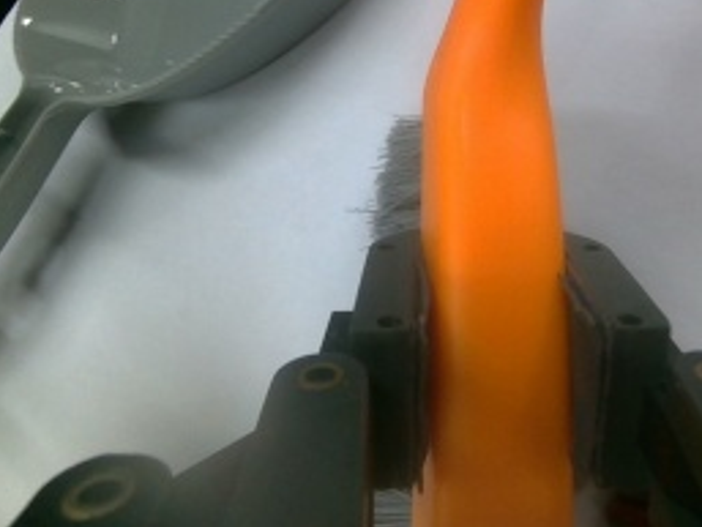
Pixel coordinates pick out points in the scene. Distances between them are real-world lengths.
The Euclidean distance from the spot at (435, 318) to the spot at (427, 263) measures 1.0 cm.
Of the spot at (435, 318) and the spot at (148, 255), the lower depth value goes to the spot at (435, 318).
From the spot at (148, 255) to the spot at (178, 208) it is 2.0 cm.
